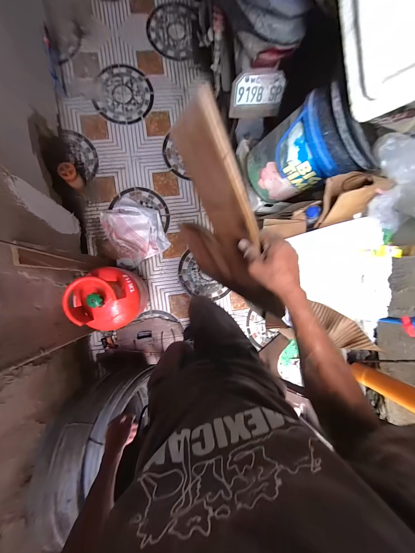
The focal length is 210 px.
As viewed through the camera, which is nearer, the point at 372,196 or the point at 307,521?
the point at 307,521

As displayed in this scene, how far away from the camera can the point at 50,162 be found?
1141mm

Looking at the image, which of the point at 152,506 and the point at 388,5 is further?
the point at 388,5

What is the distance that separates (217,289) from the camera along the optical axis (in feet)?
4.448

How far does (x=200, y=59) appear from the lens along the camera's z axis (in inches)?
55.56

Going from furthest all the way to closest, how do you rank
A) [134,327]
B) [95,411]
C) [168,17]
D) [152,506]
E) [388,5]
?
[168,17] > [134,327] > [95,411] > [388,5] > [152,506]

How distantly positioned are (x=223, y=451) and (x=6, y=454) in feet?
2.526

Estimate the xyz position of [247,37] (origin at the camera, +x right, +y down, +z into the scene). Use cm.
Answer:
(13.1, -80.1, 76.1)

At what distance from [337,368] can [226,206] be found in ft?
1.063

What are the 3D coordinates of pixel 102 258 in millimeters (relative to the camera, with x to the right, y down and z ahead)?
(-680, -110, 1339)

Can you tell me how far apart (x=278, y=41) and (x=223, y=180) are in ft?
2.221

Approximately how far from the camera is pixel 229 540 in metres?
0.176

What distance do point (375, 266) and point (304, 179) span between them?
0.362m

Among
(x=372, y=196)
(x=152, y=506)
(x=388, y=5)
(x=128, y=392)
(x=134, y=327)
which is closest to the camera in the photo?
(x=152, y=506)

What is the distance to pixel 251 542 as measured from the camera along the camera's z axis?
0.561 feet

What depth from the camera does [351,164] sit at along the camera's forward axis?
671 mm

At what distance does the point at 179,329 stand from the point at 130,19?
1981 mm

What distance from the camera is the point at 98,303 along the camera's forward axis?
0.851 m

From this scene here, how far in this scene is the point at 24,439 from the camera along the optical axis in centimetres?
66.6

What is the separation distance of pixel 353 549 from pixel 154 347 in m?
1.221

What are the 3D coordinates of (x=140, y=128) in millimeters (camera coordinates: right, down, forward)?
(-423, -920, 1357)

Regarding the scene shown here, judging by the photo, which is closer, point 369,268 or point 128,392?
point 369,268

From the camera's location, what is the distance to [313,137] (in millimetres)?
636
